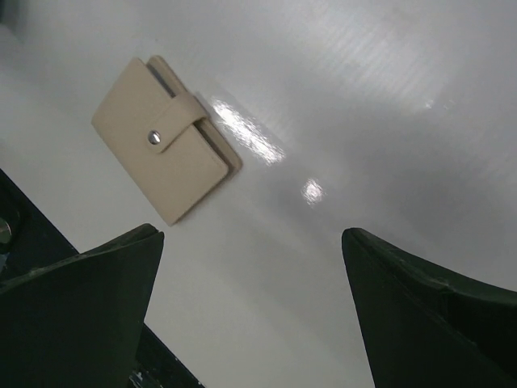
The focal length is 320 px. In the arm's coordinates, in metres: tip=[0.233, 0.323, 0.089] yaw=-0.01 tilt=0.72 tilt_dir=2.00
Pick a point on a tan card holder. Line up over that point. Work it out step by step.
Tan card holder: at (158, 131)
Where the gripper would land: (290, 195)
Gap right in the picture ≈ -0.097 m
Gap up in the picture ≈ 0.042 m
Picture right, in the arm's axes = (cos(yaw), sin(yaw)) = (cos(-0.01), sin(-0.01)) = (1.000, -0.010)
Picture up, in the arm's axes = (-sin(yaw), cos(yaw)) = (0.010, 1.000)
Move = gap right × picture right + gap up × picture up = -0.097 × (1.000, -0.010) + 0.042 × (0.010, 1.000) = (-0.097, 0.043) m
Goal = tip + move = (0.233, 0.323) + (-0.097, 0.043) = (0.136, 0.366) m
Length of the move = √((-0.097)² + 0.043²) = 0.106 m
Lined up before the move (within 0.02 m)? 0.106 ≥ 0.02, so no
